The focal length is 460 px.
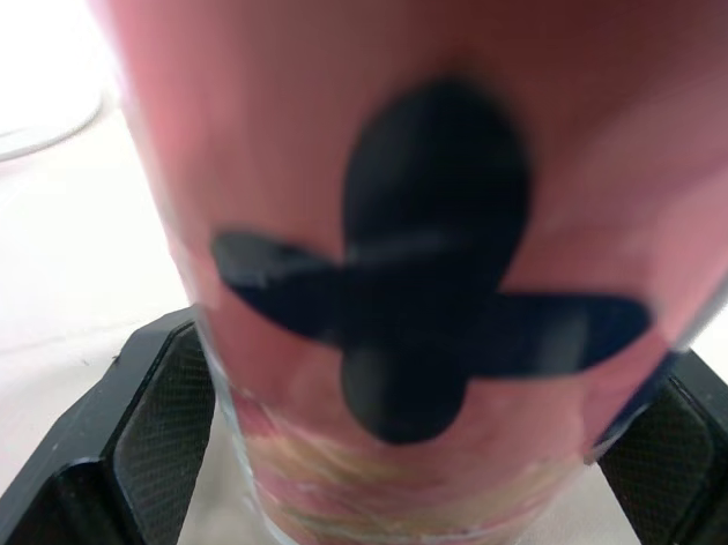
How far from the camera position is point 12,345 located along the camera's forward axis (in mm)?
113

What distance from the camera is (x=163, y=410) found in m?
0.066

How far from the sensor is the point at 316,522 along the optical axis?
6.6 centimetres

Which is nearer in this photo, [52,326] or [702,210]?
[702,210]

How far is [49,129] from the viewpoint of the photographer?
7.34 inches

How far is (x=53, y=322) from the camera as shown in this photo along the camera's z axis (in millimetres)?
119

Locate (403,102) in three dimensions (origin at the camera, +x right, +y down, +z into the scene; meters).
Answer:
(0.004, -0.018, 0.049)

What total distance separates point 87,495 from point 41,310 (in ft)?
0.286

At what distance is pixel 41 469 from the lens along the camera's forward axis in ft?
0.179

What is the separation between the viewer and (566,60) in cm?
4.0

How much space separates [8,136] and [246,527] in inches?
7.45

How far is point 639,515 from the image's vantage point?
6.9cm

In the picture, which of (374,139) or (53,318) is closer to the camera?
(374,139)

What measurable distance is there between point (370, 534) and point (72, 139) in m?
0.202

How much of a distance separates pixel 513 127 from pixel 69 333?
12.1cm

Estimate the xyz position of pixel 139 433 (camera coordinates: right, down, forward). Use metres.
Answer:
(-0.030, 0.022, 0.060)
